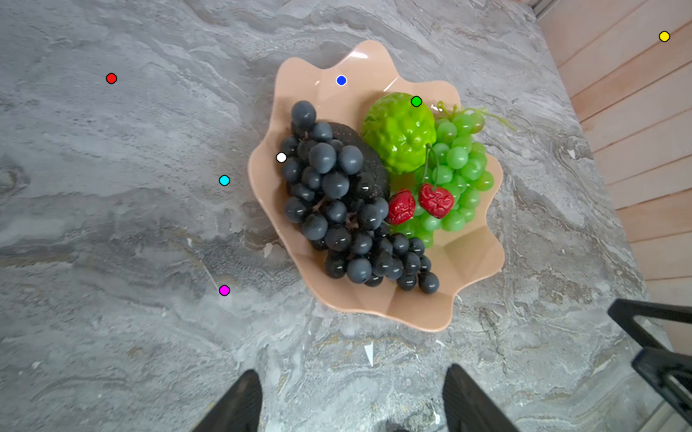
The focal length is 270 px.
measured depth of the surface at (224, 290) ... 0.228 m
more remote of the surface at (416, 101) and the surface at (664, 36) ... the surface at (664, 36)
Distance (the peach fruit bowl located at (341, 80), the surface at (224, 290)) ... 0.209 m
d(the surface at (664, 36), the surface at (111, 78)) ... 0.801 m
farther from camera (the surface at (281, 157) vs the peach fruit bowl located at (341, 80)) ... the peach fruit bowl located at (341, 80)
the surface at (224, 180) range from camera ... 0.253 m
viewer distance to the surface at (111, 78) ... 0.243 m
